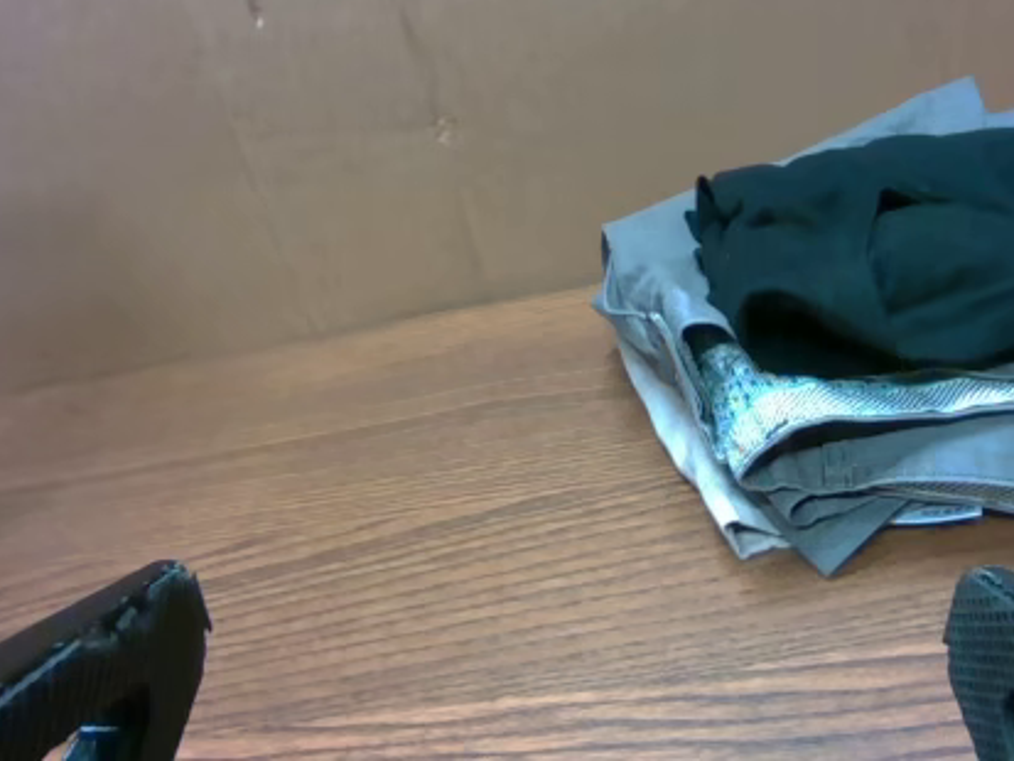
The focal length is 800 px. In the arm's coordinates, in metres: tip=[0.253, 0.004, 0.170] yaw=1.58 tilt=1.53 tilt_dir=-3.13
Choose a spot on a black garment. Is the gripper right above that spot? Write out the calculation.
Black garment: pixel (867, 241)
Going straight down, the gripper lands: below the picture
Error right in the picture ≈ 0.112 m
Error up in the picture ≈ 0.253 m
Picture right, in the arm's axes = (cos(yaw), sin(yaw)) = (cos(1.58), sin(1.58)) = (-0.009, 1.000)
Picture up, in the arm's axes = (-sin(yaw), cos(yaw)) = (-1.000, -0.009)
Move = error right × picture right + error up × picture up = 0.112 × (-0.009, 1.000) + 0.253 × (-1.000, -0.009) = (-0.254, 0.110) m
New position = tip + move = (0.253, 0.004) + (-0.254, 0.110) = (-0.001, 0.114) m
Length of the move = √((-0.254)² + 0.110²) = 0.277 m
Lined up (within 0.02 m)? 0.277 ≥ 0.02, so no
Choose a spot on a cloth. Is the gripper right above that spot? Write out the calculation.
Cloth: pixel (649, 298)
Going straight down, the gripper lands: below the picture
Error right in the picture ≈ 0.016 m
Error up in the picture ≈ 0.273 m
Picture right, in the arm's axes = (cos(yaw), sin(yaw)) = (cos(1.58), sin(1.58)) = (-0.009, 1.000)
Picture up, in the arm's axes = (-sin(yaw), cos(yaw)) = (-1.000, -0.009)
Move = error right × picture right + error up × picture up = 0.016 × (-0.009, 1.000) + 0.273 × (-1.000, -0.009) = (-0.273, 0.014) m
New position = tip + move = (0.253, 0.004) + (-0.273, 0.014) = (-0.020, 0.018) m
Length of the move = √((-0.273)² + 0.014²) = 0.273 m
Lined up (within 0.02 m)? 0.273 ≥ 0.02, so no
